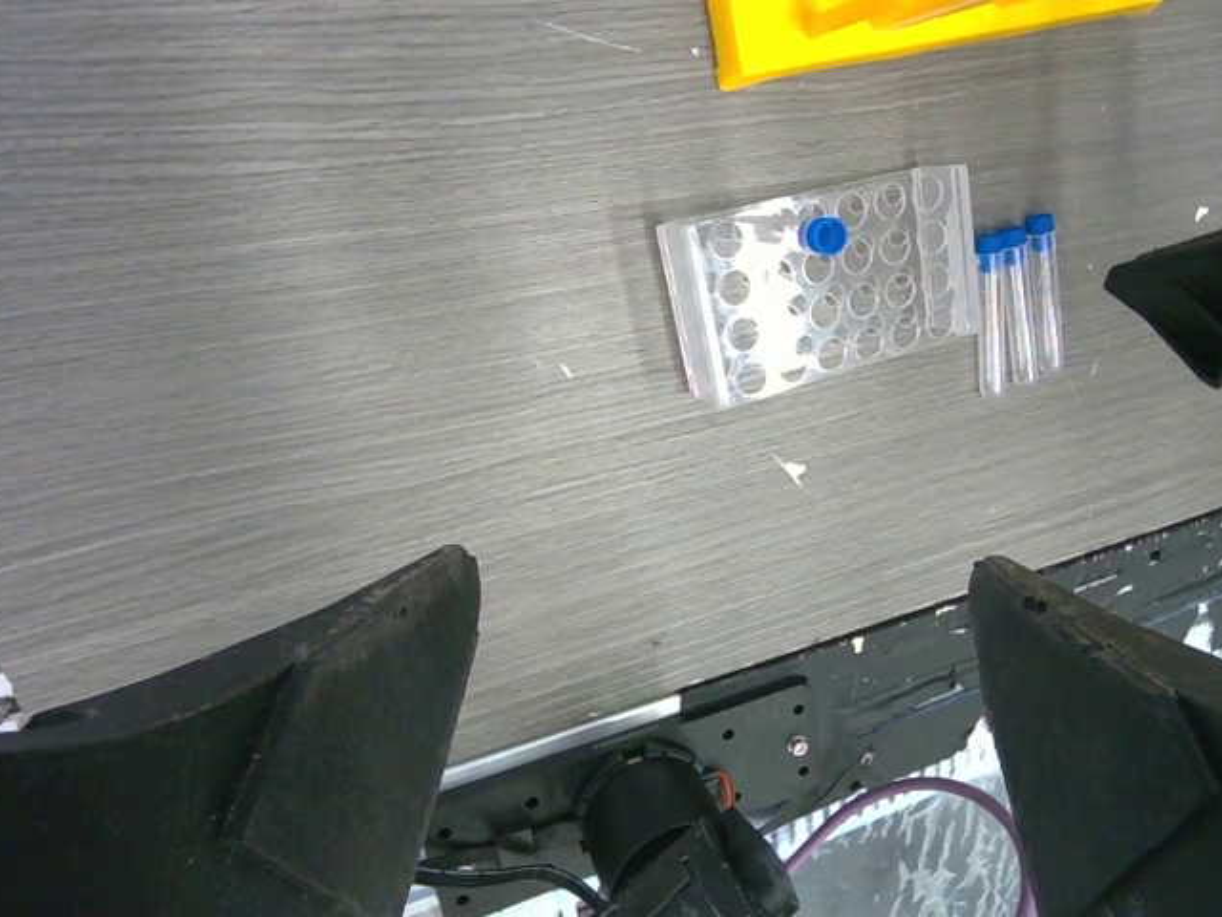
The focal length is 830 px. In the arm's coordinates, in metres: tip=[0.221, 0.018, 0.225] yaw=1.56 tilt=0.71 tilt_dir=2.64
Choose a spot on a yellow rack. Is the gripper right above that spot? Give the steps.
Yellow rack: pixel (778, 37)
Where the gripper would land: (532, 382)
Offset right in the image: about 0.102 m
Offset up in the image: about 0.134 m
Image right, in the arm's axes = (cos(yaw), sin(yaw)) = (cos(1.56), sin(1.56)) = (0.011, 1.000)
Image up, in the arm's axes = (-sin(yaw), cos(yaw)) = (-1.000, 0.011)
Move = offset right * image right + offset up * image up = 0.102 * (0.011, 1.000) + 0.134 * (-1.000, 0.011) = (-0.133, 0.103) m
Goal = tip + move = (0.221, 0.018) + (-0.133, 0.103) = (0.088, 0.121) m
Distance to move = sqrt((-0.133)^2 + 0.103^2) = 0.168 m
Lined up (within 0.02 m)? 0.168 >= 0.02, so no
